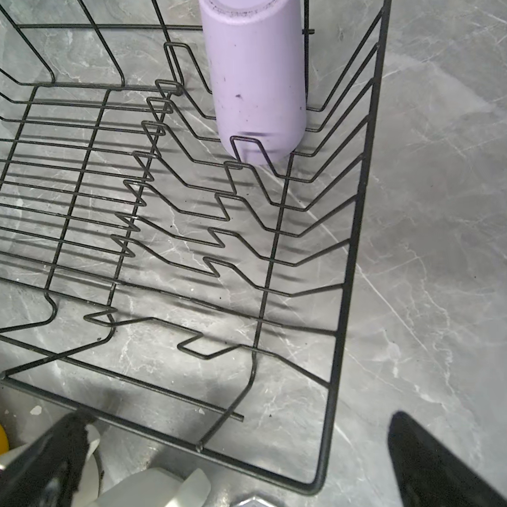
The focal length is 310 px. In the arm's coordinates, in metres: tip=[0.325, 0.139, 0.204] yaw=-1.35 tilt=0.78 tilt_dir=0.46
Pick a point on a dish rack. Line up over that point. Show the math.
Dish rack: pixel (109, 267)
Spot straight below the gripper: (279, 374)
Offset right in the picture ≈ -0.177 m
Offset up in the picture ≈ 0.101 m
Picture right, in the arm's axes = (cos(yaw), sin(yaw)) = (cos(-1.35), sin(-1.35)) = (0.219, -0.976)
Picture up, in the arm's axes = (-sin(yaw), cos(yaw)) = (0.976, 0.219)
Move = offset right × picture right + offset up × picture up = -0.177 × (0.219, -0.976) + 0.101 × (0.976, 0.219) = (0.060, 0.195) m
Target = tip + move = (0.325, 0.139) + (0.060, 0.195) = (0.385, 0.334) m
Length of the move = √(0.060² + 0.195²) = 0.204 m
Lined up before the move (within 0.02 m)? 0.204 ≥ 0.02, so no
